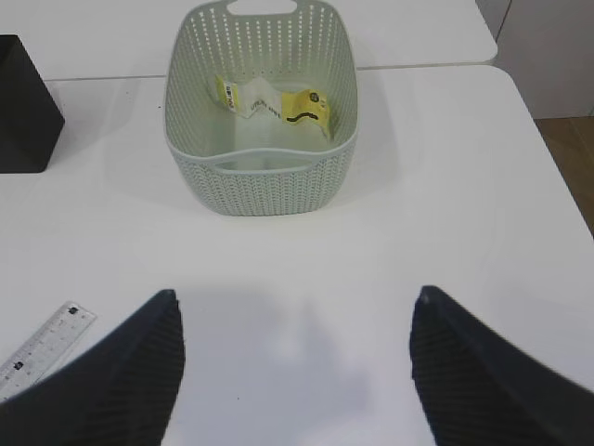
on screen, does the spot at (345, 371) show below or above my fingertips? In the photo, the spot at (345, 371) is below the fingertips.
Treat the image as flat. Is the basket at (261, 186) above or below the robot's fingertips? In the image, the basket at (261, 186) is above the robot's fingertips.
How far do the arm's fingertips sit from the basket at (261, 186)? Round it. Something like 24 cm.
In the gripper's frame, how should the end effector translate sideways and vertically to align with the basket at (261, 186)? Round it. Go 2 cm left and 6 cm down.
